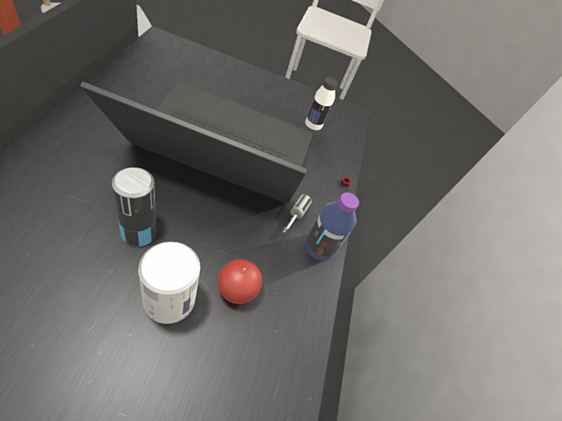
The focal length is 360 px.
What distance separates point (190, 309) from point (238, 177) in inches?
9.80

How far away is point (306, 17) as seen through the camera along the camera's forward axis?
7.314 ft

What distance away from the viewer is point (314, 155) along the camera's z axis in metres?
0.806

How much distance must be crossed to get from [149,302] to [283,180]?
10.26 inches

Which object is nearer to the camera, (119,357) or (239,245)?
(119,357)

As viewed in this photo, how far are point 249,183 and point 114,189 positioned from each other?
25.0 centimetres

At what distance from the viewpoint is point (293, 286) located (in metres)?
0.597

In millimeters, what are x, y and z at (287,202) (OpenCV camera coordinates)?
(13, -16, 693)

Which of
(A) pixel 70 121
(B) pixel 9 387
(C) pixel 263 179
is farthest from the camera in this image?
(A) pixel 70 121

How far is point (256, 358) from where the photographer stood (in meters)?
0.515

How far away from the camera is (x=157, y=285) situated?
1.408 feet

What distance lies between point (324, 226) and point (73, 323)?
0.384m

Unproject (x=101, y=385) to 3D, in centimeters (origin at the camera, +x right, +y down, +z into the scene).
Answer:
(-22.5, 21.9, 44.8)

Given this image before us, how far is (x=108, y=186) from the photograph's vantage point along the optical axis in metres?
0.623

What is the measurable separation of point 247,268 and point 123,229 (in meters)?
0.196

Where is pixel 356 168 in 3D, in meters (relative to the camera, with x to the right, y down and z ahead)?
(0.172, -0.097, 0.817)

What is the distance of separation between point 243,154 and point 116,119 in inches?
9.10

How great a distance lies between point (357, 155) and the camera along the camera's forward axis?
84.4 cm

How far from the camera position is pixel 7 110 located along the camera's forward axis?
0.651 metres

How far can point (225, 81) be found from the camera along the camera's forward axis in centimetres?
88.7

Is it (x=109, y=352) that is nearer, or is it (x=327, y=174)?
(x=109, y=352)

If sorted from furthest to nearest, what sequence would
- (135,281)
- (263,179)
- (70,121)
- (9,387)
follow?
(70,121) → (263,179) → (135,281) → (9,387)
